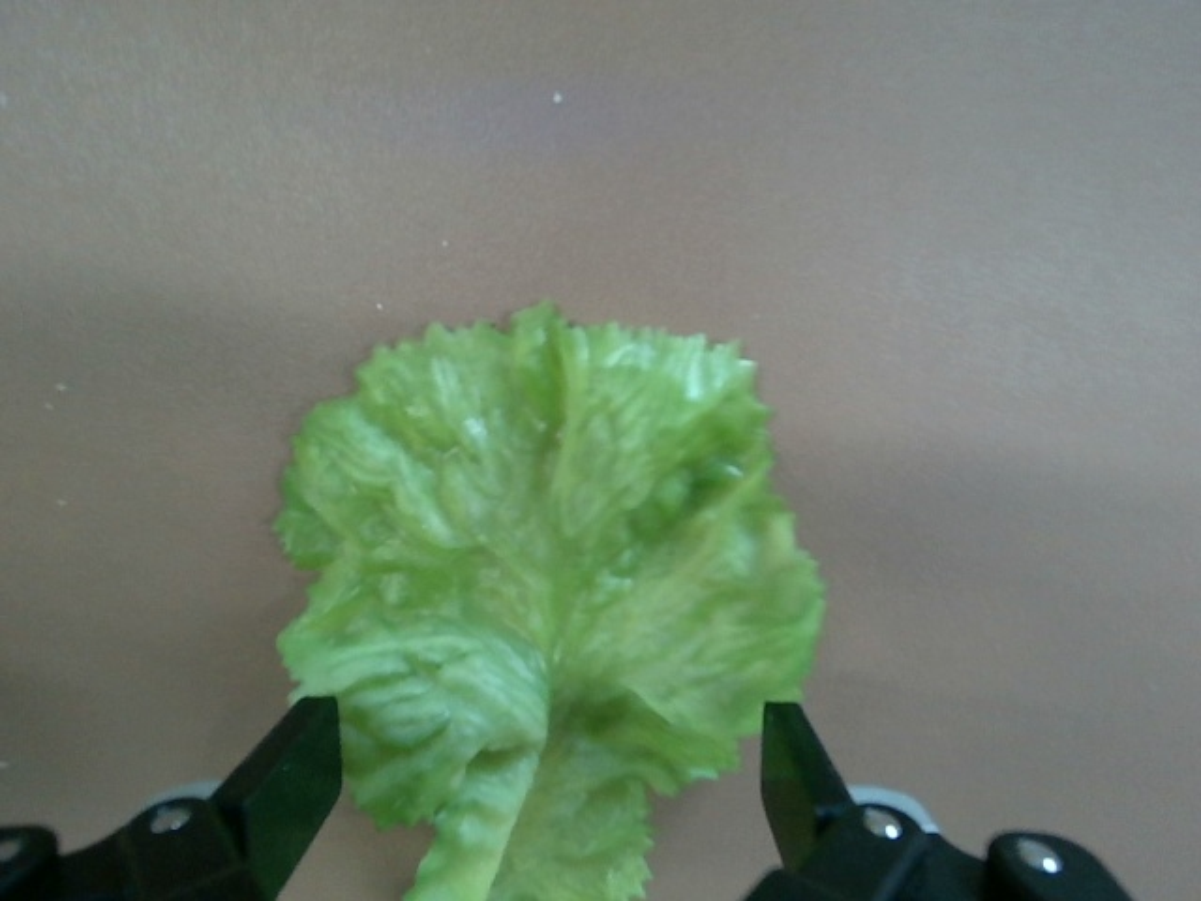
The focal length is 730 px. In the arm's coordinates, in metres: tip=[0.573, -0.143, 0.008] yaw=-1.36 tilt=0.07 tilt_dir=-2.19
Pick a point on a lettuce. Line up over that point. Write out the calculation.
Lettuce: pixel (545, 603)
Spot straight below the gripper: (557, 717)
Offset right in the image ≈ -0.002 m
Offset up in the image ≈ 0.027 m
Image right, in the arm's axes = (cos(yaw), sin(yaw)) = (cos(-1.36), sin(-1.36)) = (0.209, -0.978)
Image up, in the arm's axes = (-sin(yaw), cos(yaw)) = (0.978, 0.209)
Move = offset right * image right + offset up * image up = -0.002 * (0.209, -0.978) + 0.027 * (0.978, 0.209) = (0.026, 0.008) m
Goal = tip + move = (0.573, -0.143) + (0.026, 0.008) = (0.599, -0.135) m
Distance to move = sqrt(0.026^2 + 0.008^2) = 0.027 m
Lined up to begin with (within 0.02 m)? 0.027 >= 0.02, so no
